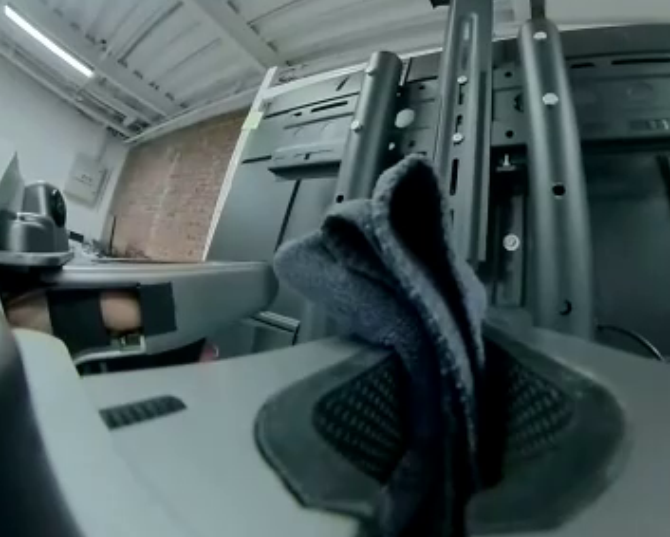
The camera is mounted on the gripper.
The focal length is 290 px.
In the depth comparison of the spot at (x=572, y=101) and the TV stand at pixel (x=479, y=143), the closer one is the spot at (x=572, y=101).
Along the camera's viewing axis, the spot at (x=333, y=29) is 173.9 centimeters out.
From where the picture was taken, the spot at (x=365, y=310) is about 9.4 centimeters away.
